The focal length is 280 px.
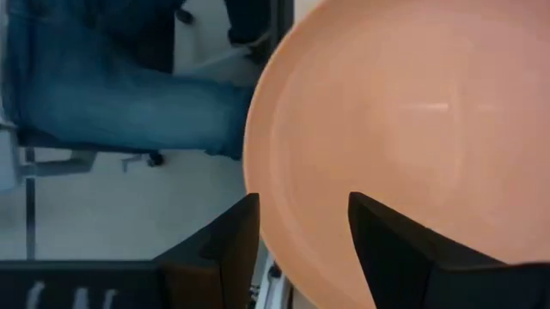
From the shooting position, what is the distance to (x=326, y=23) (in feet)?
0.64

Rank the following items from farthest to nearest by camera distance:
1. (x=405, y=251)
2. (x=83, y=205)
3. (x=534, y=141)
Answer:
(x=83, y=205), (x=534, y=141), (x=405, y=251)

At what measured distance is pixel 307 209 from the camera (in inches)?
8.20

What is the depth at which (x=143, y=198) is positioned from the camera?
1.05 meters

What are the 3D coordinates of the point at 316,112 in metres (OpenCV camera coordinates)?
(0.032, -0.034, 0.218)

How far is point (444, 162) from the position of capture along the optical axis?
7.59 inches

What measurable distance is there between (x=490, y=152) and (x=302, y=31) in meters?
0.15

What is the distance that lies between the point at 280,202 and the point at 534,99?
17.8 centimetres

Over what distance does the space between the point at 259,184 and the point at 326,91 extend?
8.9 centimetres

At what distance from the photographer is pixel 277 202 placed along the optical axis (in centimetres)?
19.9

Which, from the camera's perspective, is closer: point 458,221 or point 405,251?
point 405,251

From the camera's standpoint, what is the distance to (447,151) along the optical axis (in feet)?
0.63

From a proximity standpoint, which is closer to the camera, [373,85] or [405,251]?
[405,251]

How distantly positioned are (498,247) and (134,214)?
3.736 feet

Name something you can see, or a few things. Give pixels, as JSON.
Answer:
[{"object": "chair", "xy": [82, 162]}]

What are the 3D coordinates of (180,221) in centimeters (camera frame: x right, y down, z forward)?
(-34.7, 23.7, 100.1)

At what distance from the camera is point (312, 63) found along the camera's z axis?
0.21 metres

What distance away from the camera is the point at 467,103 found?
0.19 m
